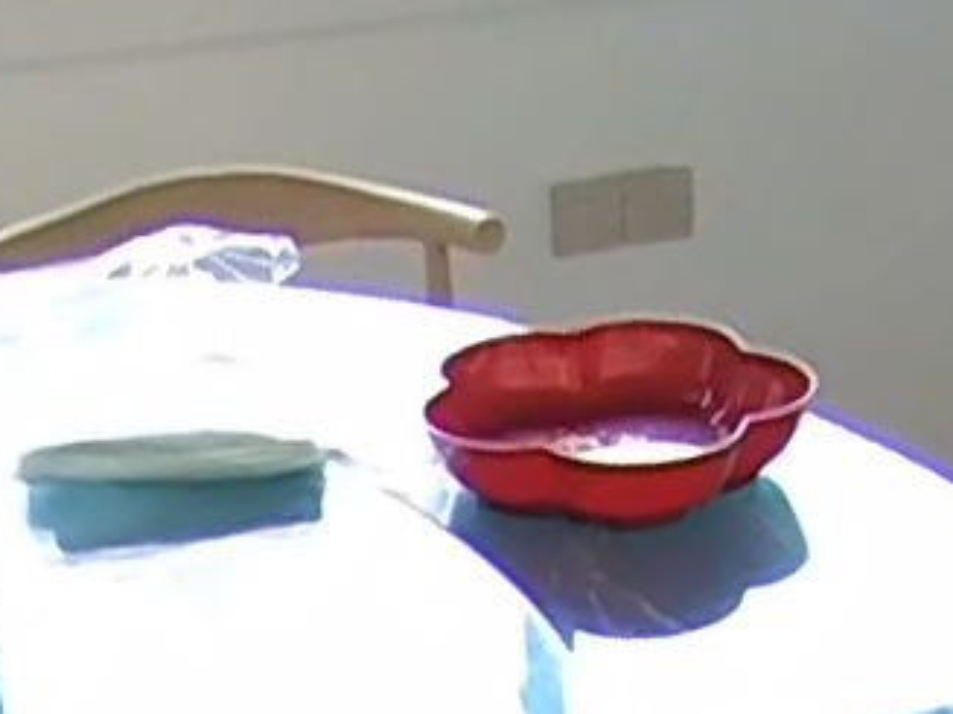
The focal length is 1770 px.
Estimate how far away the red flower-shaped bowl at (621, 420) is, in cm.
81.1
